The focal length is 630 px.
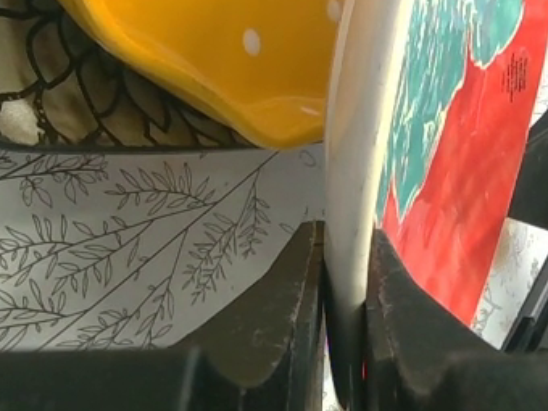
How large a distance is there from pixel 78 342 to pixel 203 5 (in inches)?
3.85

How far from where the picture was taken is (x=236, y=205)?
0.23m

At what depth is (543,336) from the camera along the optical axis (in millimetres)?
456

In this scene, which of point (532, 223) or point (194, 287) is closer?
point (194, 287)

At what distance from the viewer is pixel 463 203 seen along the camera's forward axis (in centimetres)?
23.4

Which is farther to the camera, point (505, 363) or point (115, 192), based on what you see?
point (115, 192)

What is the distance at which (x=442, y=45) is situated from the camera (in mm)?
177

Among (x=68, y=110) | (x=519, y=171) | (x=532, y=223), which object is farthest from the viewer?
(x=532, y=223)

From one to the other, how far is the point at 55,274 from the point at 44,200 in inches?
0.79

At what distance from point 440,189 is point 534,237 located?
0.30 metres

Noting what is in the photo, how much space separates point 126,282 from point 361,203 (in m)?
0.10

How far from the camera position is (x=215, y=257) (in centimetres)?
22.1

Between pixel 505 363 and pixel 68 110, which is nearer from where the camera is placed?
pixel 505 363

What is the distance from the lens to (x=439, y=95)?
18.6cm

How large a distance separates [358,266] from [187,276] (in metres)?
0.10

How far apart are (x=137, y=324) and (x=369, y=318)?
0.387ft

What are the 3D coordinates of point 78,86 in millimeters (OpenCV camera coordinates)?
(-45, -28, 151)

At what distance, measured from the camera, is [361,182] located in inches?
4.53

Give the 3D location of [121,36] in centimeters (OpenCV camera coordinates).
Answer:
(-3.2, -3.5, 13.4)

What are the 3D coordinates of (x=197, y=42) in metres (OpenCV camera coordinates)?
(-0.019, -0.042, 0.162)

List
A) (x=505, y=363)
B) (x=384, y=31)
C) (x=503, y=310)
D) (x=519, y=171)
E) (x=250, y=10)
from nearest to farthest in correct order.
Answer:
(x=505, y=363) → (x=384, y=31) → (x=250, y=10) → (x=519, y=171) → (x=503, y=310)

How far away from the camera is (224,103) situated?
6.20 inches

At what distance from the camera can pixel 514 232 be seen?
1.429 feet
